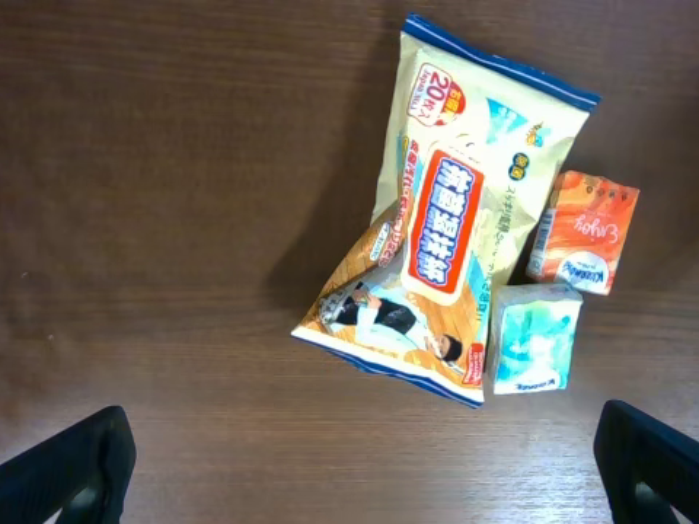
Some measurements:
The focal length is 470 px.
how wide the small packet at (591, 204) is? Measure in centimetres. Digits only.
5.7
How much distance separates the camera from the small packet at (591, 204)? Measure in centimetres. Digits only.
31.3
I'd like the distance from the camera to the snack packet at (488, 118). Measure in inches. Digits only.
11.8
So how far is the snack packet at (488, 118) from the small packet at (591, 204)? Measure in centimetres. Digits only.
9.0
